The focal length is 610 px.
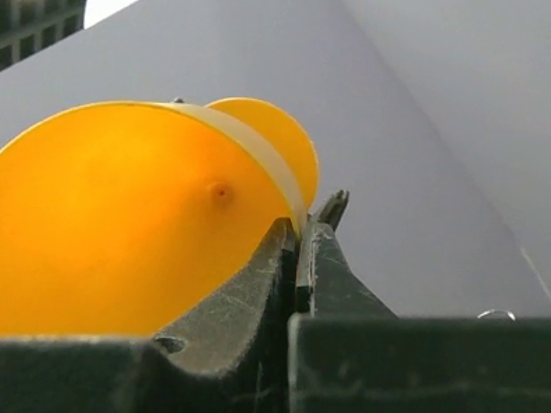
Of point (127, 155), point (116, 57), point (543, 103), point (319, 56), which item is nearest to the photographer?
point (127, 155)

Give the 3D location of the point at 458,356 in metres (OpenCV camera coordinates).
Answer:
(0.010, 0.008, 0.033)

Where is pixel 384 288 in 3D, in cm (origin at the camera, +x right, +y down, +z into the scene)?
(18.0, 13.3, 98.7)

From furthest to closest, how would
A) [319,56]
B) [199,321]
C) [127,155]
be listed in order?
[319,56] → [127,155] → [199,321]

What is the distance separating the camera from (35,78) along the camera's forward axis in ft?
2.874

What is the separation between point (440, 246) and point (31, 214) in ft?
3.074

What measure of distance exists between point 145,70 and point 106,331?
0.804m

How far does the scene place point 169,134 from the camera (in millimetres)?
170

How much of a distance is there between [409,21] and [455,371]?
0.993m

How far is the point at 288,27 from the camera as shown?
101.0 cm

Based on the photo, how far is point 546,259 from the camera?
1.037 m

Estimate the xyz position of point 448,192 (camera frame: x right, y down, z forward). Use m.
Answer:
(0.309, -0.025, 1.052)

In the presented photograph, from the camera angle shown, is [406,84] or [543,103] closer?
[543,103]

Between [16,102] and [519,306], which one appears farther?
[519,306]

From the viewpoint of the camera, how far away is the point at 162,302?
0.181 metres

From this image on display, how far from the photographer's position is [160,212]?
0.603 ft

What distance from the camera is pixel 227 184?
0.609 feet

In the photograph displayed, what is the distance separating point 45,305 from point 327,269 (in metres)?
0.094

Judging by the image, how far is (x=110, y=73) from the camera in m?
0.910

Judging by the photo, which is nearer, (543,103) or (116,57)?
(543,103)

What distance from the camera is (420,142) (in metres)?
1.053

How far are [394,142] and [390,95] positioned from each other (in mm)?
86

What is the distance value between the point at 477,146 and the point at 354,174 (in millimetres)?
219
